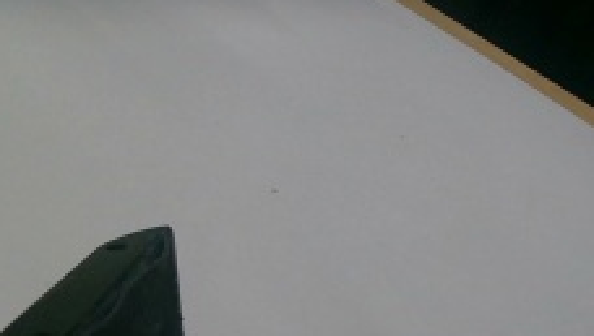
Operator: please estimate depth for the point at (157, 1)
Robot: 382 mm
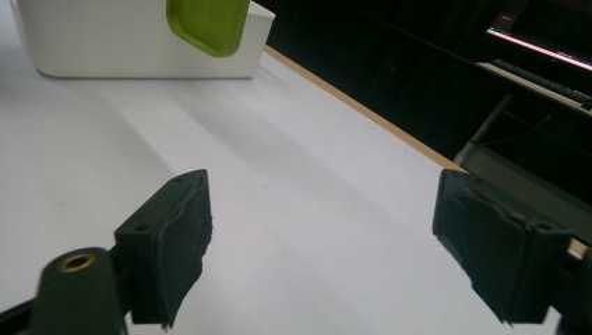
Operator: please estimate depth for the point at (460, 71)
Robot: 1033 mm
